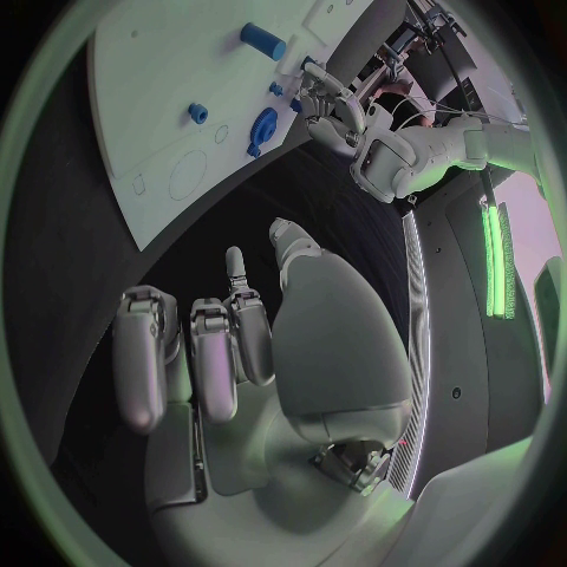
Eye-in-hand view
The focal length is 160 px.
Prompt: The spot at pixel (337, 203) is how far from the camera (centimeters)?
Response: Maybe 113.1 centimeters.

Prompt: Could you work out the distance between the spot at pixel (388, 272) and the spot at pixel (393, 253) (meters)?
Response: Estimated: 0.378 meters.

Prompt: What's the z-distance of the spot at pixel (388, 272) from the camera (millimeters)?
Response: 1344 millimeters from the camera.

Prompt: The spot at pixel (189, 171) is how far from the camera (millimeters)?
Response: Close to 169 millimeters.

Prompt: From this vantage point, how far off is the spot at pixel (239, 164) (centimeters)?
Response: The depth is 27.6 centimeters.

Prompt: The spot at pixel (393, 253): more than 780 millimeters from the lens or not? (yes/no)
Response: Yes

